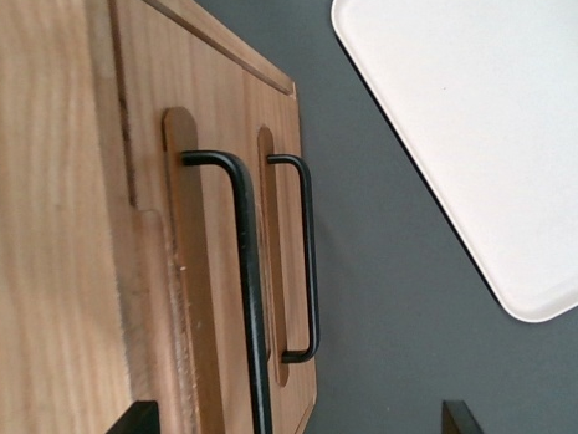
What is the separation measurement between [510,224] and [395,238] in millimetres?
112

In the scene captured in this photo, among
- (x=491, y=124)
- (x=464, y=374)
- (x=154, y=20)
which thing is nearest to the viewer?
(x=154, y=20)

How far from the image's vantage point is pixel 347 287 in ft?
1.648

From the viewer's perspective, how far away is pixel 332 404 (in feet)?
1.706

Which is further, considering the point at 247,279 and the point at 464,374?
the point at 464,374

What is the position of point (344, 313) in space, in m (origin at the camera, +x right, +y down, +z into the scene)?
(0.060, 0.104, 0.506)

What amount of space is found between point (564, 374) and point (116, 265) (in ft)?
1.497

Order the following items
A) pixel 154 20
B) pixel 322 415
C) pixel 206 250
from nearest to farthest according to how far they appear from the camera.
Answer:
pixel 154 20 < pixel 206 250 < pixel 322 415

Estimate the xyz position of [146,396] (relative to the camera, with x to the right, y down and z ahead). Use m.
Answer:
(-0.059, 0.074, 0.198)

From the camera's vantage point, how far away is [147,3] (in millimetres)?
225

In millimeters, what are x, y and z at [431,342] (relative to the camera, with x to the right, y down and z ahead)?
(150, 131, 484)

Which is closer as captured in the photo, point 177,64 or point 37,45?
point 37,45

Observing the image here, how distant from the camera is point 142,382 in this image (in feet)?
0.645

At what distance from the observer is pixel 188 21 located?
0.258 meters

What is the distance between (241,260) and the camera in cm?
23.2

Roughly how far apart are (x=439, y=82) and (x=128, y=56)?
337 mm

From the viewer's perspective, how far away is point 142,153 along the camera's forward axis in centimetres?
20.9

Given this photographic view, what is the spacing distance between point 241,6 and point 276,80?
0.123 m

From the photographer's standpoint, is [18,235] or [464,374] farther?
[464,374]

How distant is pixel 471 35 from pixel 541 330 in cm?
29.5

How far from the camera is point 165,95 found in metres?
0.231

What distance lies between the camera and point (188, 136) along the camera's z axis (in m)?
0.243

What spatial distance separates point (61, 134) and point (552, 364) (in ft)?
1.562
